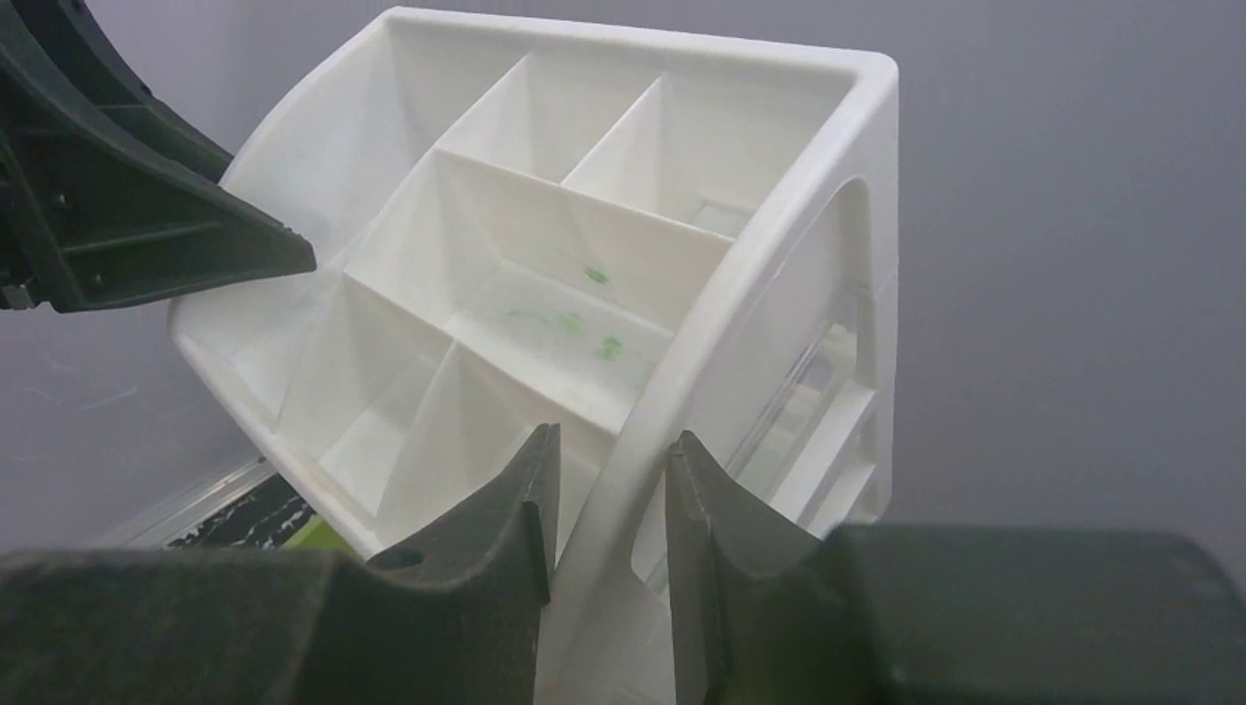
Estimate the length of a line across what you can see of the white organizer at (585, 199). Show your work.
True span ≈ 29.2 cm
Opposite edges: (172, 330), (893, 390)
Span in pixels = √((893 − 172)² + (390 − 330)²) = 723 px
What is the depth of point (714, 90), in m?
0.21
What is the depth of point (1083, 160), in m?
0.45
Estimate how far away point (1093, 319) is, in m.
0.49
